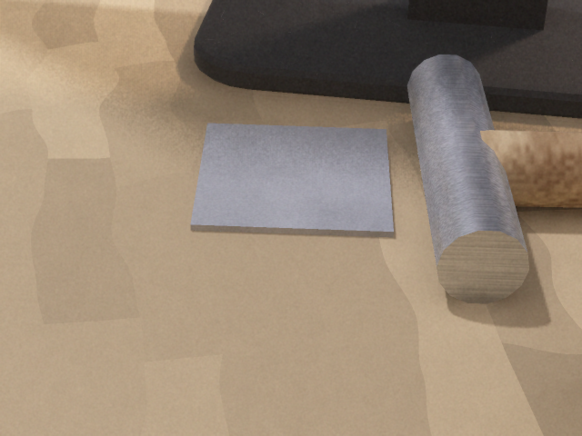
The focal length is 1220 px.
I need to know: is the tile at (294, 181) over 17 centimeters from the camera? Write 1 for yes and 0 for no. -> 1
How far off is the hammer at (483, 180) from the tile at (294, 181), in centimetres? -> 7.1
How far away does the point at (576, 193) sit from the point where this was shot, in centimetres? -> 39.1
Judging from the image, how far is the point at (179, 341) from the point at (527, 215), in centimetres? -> 12.8
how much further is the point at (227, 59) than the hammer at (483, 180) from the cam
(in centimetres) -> 9.7
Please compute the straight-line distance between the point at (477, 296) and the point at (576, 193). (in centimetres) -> 5.7
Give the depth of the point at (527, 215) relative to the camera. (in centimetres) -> 40.1
